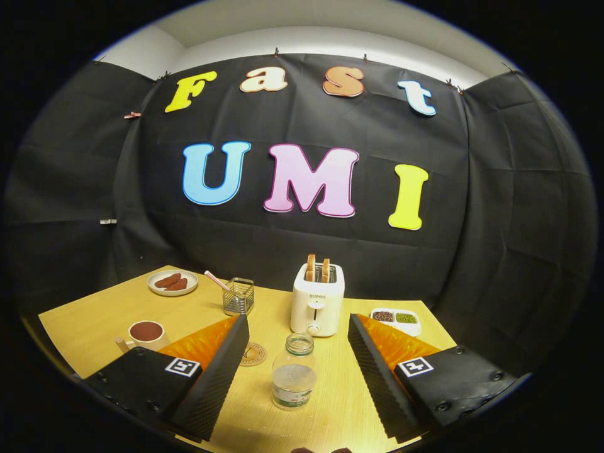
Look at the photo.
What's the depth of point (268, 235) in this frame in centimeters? Measured from the camera, point (268, 235) is 78.7 cm away.
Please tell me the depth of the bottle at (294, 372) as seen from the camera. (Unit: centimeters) The camera sees the bottle at (294, 372) at a depth of 17.0 cm.
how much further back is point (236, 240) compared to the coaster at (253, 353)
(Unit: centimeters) How much farther point (236, 240) is than the coaster at (253, 353) from the camera: 46.3 cm.
